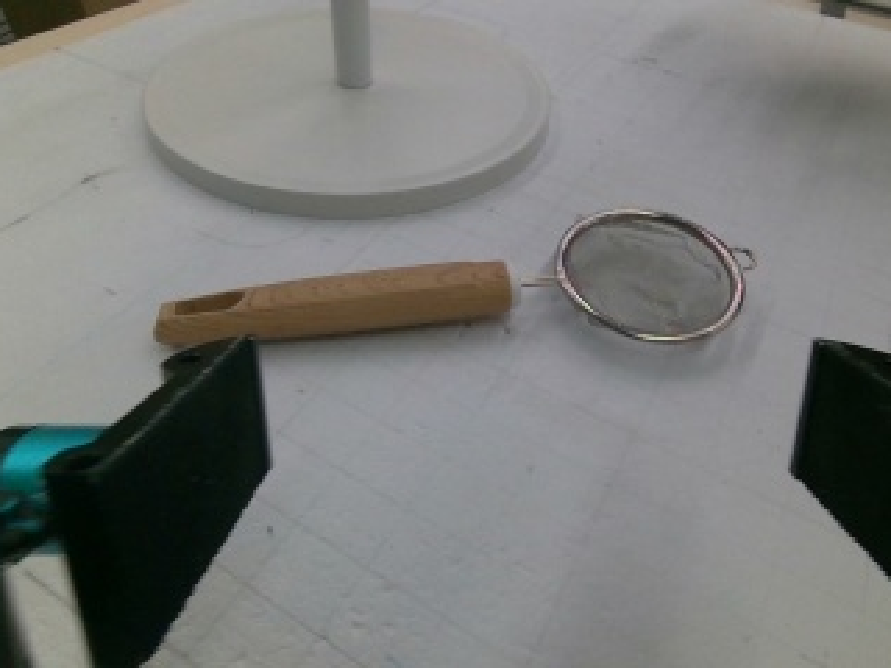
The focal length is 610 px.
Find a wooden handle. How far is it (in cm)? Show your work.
Position in the image: (455, 290)
Edge pixels: (156, 323), (510, 286)
Apparent size = √((510 − 156)² + (323 − 286)²) = 356 px
Physical size ≈ 12.0 cm
Depth = focal length × physical size ÷ apparent size = 610 × 12.0 ÷ 356 = 20.6 cm
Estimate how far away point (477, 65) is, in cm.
35.1
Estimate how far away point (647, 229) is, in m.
0.272
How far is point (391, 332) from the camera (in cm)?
21.9
